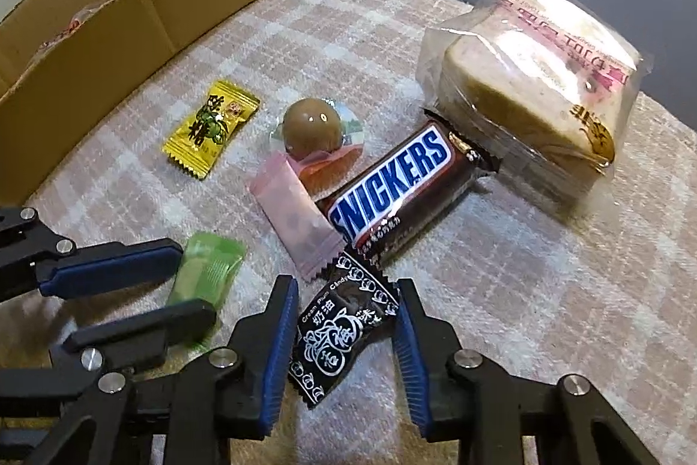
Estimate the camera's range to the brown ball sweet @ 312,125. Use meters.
About 0.149 m from the camera.
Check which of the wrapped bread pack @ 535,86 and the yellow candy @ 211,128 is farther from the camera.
It would be the yellow candy.
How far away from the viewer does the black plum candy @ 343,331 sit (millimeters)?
115 mm or so.
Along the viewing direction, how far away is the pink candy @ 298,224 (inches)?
I'd estimate 5.3 in.
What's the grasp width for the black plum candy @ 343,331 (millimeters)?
It measures about 23 mm.
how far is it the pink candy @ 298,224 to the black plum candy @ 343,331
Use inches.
Approximately 1.7 in.
